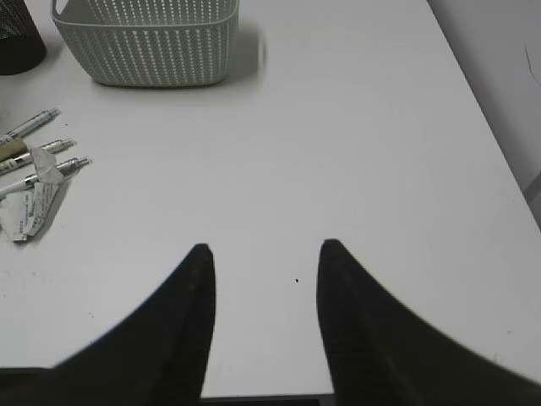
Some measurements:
<question>To move the basket located at x=128, y=42 to the centre of the picture, should it be slid right or left?</question>
<answer>right</answer>
<question>Does a leftward nudge carry the basket located at x=128, y=42 away from the centre or toward the centre of the image?</question>
<answer>away from the centre</answer>
